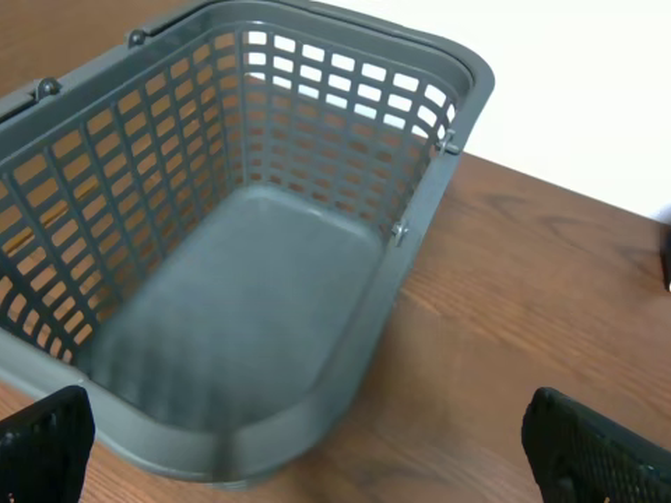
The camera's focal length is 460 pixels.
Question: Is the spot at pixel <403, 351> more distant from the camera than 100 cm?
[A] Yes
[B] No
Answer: [B]

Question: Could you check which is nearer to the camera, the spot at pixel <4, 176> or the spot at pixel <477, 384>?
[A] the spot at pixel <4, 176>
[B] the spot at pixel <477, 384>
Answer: [A]

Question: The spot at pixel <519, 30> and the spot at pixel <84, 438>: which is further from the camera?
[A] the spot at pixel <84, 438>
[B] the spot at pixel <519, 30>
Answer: [B]

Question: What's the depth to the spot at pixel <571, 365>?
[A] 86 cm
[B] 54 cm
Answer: [B]

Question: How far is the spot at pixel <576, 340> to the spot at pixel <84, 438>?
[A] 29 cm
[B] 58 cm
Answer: [B]

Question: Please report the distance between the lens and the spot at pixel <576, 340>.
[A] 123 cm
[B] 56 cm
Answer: [B]

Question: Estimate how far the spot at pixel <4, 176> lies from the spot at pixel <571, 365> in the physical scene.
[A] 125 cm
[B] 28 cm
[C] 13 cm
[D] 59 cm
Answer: [D]

